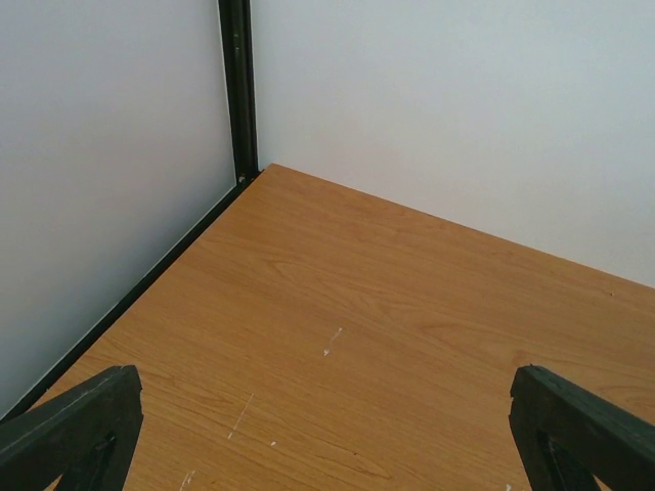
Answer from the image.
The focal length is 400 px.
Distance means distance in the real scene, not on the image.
As the crow flies, point (x=77, y=69) to point (x=554, y=463) is 449 millimeters.
From point (x=495, y=195) to point (x=347, y=172) it is 218 millimeters.
For point (x=87, y=268) versus point (x=24, y=429), the deeper object is point (x=87, y=268).
Of point (x=495, y=195) and point (x=77, y=69), nearest the camera position is point (x=77, y=69).
Of the two, point (x=171, y=73) and point (x=554, y=463), the one nearest the camera is point (x=554, y=463).
The vector from point (x=24, y=429) to point (x=171, y=73) has a length of 495 millimeters.
Point (x=347, y=172) appears at a camera distance of 623 millimeters.
